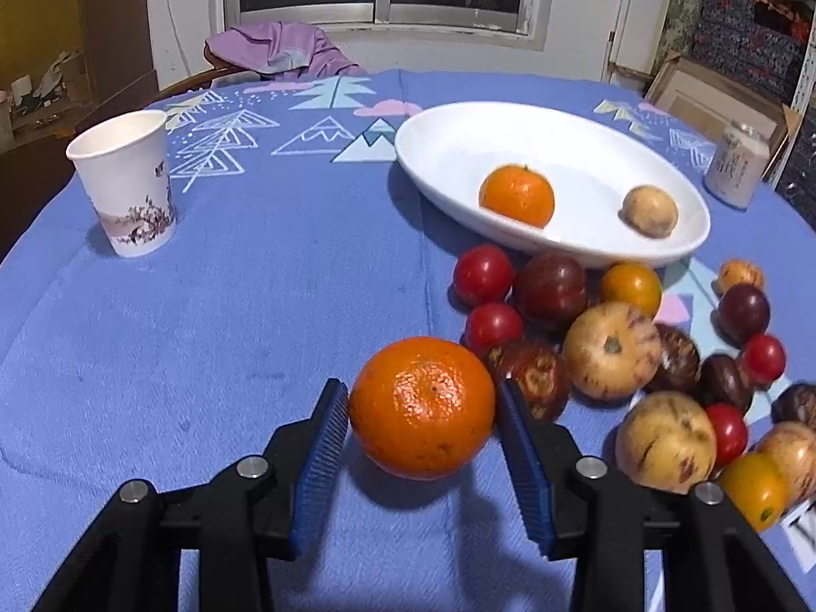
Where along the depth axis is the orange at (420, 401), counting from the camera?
Around 4.3 inches.

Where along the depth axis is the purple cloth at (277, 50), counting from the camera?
Around 35.5 inches.

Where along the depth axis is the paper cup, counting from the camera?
Around 7.2 inches.

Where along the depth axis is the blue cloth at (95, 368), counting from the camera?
Around 6.3 inches.

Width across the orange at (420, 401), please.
Around 1.7 inches.

